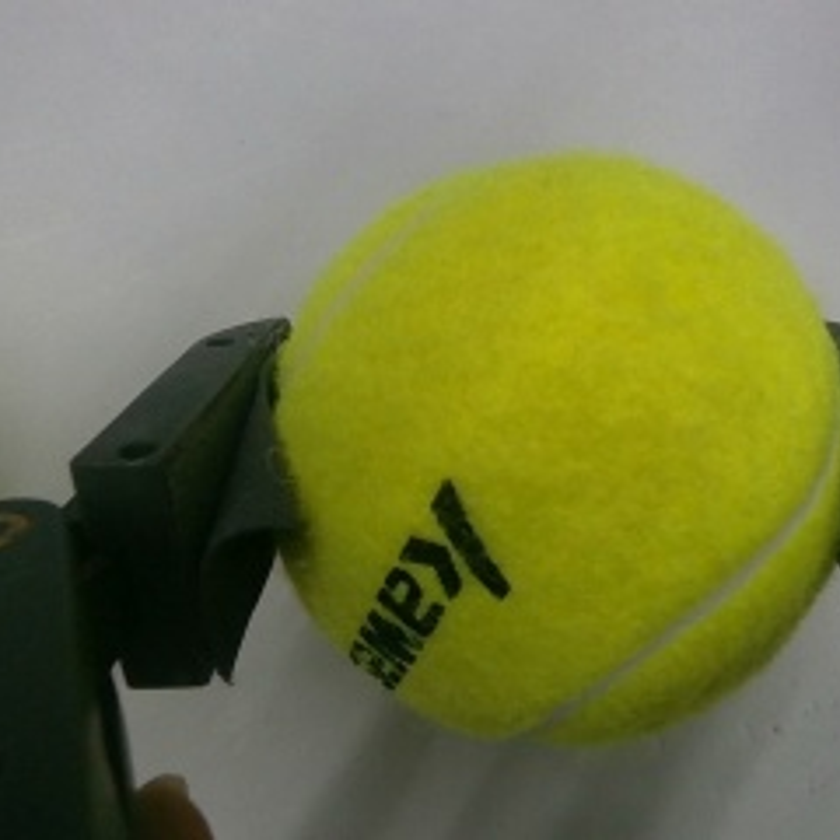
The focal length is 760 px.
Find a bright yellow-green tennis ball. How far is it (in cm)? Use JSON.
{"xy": [565, 407], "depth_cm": 5.6}
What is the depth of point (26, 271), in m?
0.126
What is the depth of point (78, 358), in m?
0.124
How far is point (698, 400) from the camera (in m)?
0.057
